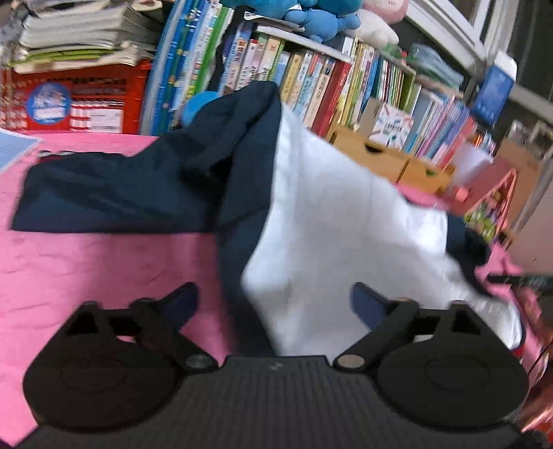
(1) Which one is closer up, the spot at pixel x=61, y=153 or the spot at pixel x=433, y=89?
Solution: the spot at pixel x=61, y=153
(2) So how far away from us is the spot at pixel x=186, y=94 in this picture?
Solution: ~36.7 cm
(3) Depth comparison between the spot at pixel x=202, y=206 and the spot at pixel x=384, y=125: which is farther?
Solution: the spot at pixel x=384, y=125
(4) How much distance lies between the spot at pixel x=61, y=153 and the spot at pixel x=163, y=392, point to point?
Solution: ~41.1 cm
